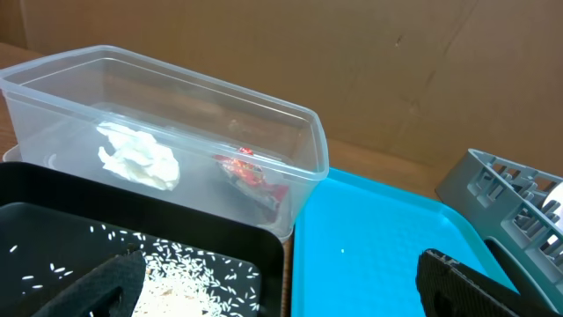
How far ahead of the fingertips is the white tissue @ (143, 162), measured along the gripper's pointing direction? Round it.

The white tissue @ (143, 162): 18 cm.

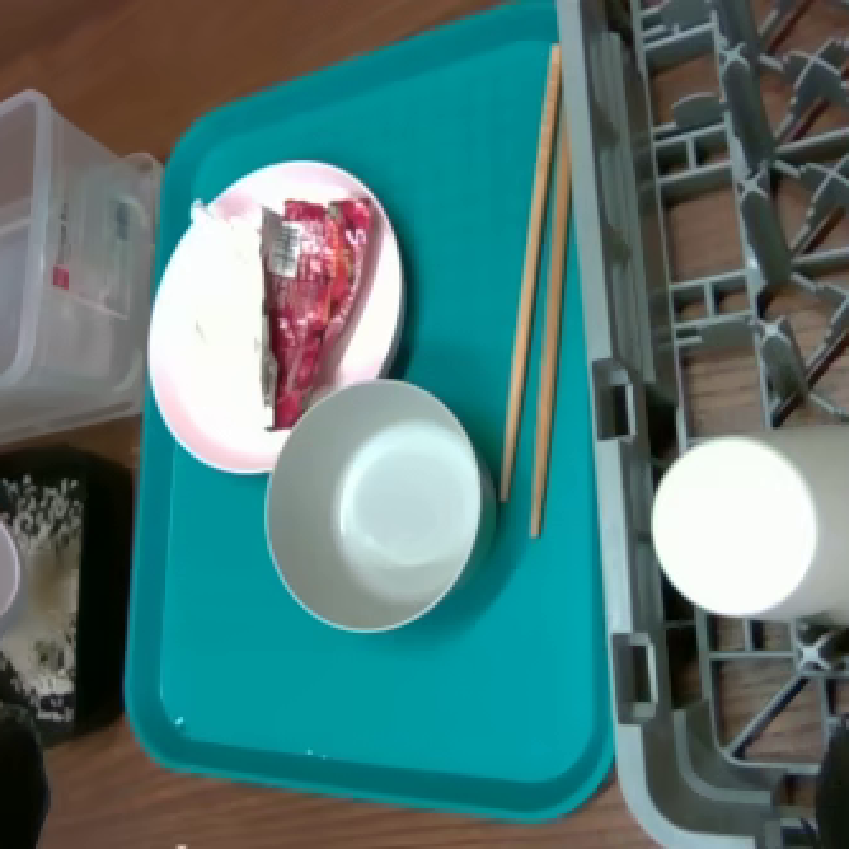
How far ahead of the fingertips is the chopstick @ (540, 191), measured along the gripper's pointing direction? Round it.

The chopstick @ (540, 191): 37 cm.

